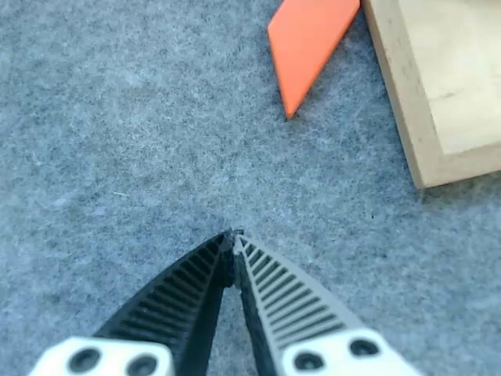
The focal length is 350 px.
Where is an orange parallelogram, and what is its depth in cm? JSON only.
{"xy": [307, 29], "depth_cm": 12.6}
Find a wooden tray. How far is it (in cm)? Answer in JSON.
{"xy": [437, 46], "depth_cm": 12.7}
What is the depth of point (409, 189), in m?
0.13
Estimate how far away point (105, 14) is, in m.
0.15
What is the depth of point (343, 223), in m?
0.13
